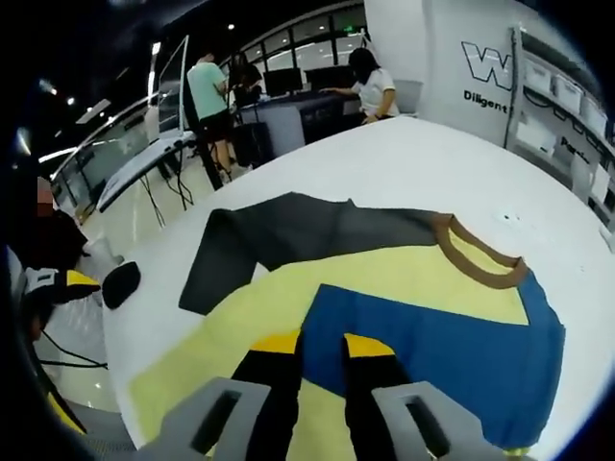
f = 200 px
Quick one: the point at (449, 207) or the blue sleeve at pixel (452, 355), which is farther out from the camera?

The point at (449, 207)

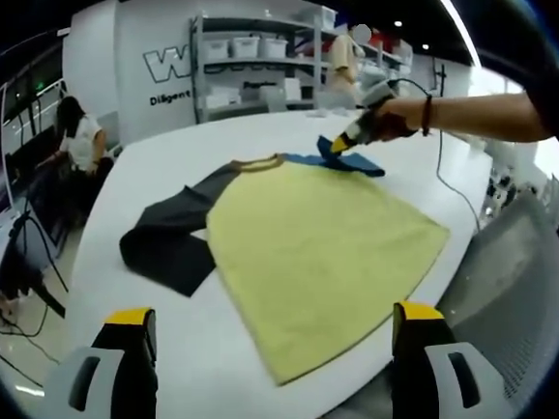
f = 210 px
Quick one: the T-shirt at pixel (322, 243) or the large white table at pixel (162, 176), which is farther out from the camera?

The large white table

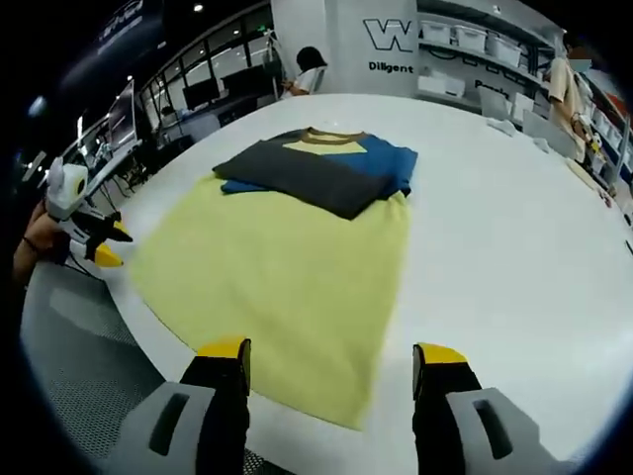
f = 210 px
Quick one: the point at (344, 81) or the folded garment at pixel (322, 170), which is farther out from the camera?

The point at (344, 81)

